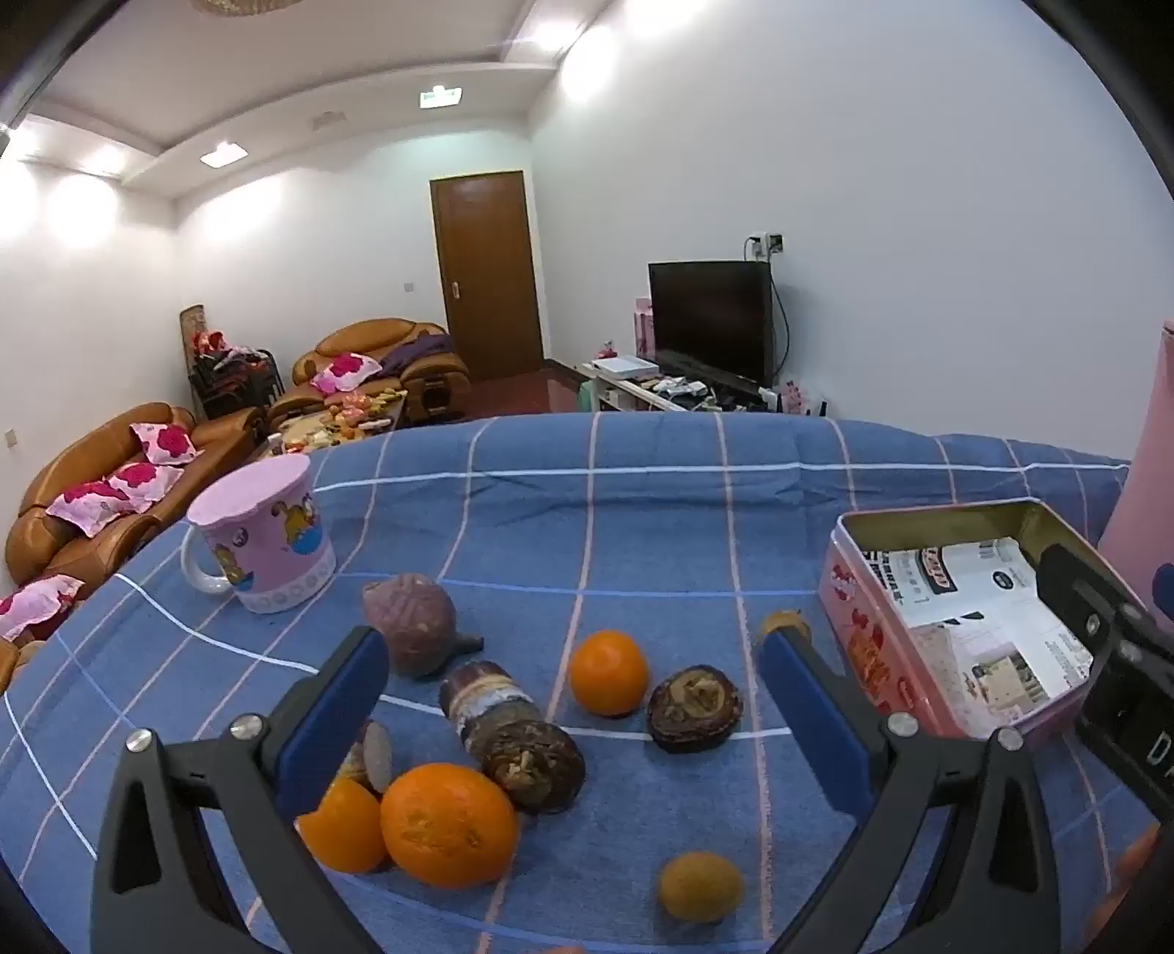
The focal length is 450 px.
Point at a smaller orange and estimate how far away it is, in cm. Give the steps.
Location: (609, 671)
Endpoints: (571, 691), (644, 658)
Size in the image = √((644 - 571)² + (691 - 658)²) = 80 px
Physical size ≈ 3.3 cm
Depth = focal length · physical size / size in the image = 450 · 3.3 / 80 = 18.6 cm
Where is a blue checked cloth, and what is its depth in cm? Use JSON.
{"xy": [666, 528], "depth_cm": 28.1}
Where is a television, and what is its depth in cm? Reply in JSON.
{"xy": [711, 310], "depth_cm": 157.5}
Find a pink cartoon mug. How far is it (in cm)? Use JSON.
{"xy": [258, 521], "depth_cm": 22.9}
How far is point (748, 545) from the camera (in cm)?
26.5
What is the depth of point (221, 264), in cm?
277.1
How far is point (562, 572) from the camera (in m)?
0.27
